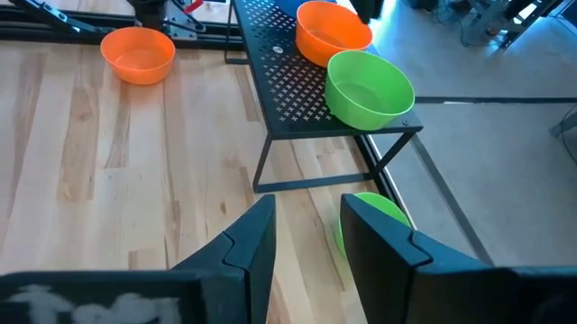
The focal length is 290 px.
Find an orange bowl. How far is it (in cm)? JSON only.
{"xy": [137, 49], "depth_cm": 55.6}
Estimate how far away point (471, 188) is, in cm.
181.4
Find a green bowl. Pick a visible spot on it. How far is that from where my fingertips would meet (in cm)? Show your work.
Where the fingertips would meet: at (315, 209), depth ≈ 10.9 cm
Green bowl: at (370, 93), depth ≈ 42.3 cm
Forward = object depth − fingertip depth = 42.3 − 10.9 = 31.4 cm
Right of the fingertips ≈ 10.9 cm
Down from the fingertips ≈ -11.5 cm
Distance = √(forward² + right² + down²) = √(31.4² + 10.9² + (-11.5)²) = 35.2 cm
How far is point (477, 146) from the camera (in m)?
2.079
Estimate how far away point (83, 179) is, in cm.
40.7
